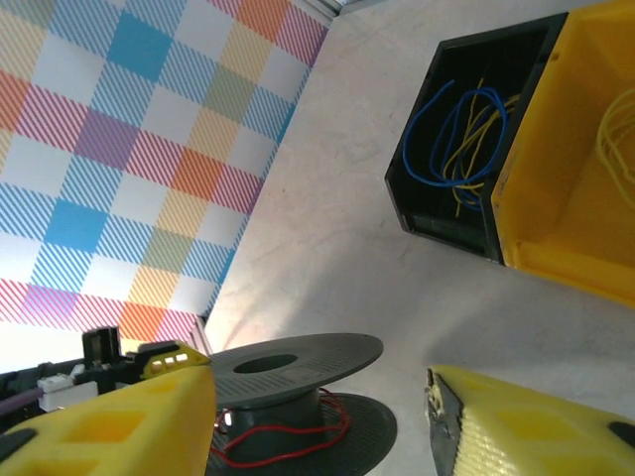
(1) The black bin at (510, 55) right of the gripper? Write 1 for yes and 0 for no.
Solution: 1
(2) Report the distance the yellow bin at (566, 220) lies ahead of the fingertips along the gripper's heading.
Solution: 209 mm
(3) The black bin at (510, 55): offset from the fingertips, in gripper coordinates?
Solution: right: 162 mm, up: 68 mm and forward: 291 mm
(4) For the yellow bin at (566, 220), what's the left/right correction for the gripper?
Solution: right: 194 mm
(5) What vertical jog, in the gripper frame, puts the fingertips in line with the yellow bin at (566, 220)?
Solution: down: 47 mm
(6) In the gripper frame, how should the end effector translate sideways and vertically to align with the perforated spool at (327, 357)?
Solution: right: 10 mm and down: 149 mm
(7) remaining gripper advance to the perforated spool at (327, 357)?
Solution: 169 mm
